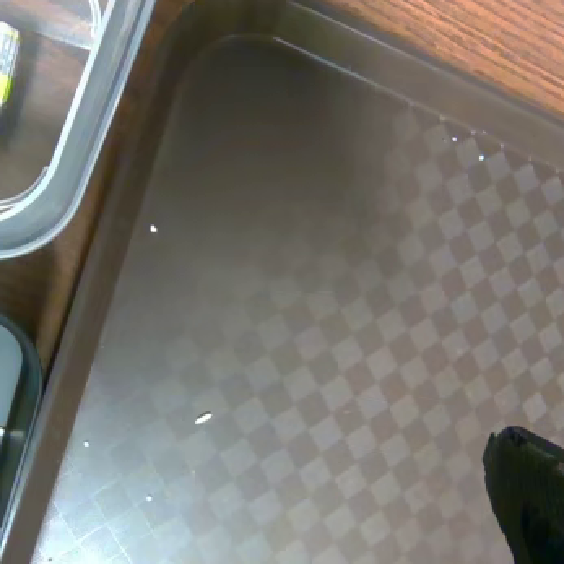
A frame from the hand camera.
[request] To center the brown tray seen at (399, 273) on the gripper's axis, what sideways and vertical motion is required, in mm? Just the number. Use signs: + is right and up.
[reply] (73, -33)
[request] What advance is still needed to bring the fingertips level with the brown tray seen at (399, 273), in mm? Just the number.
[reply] 142
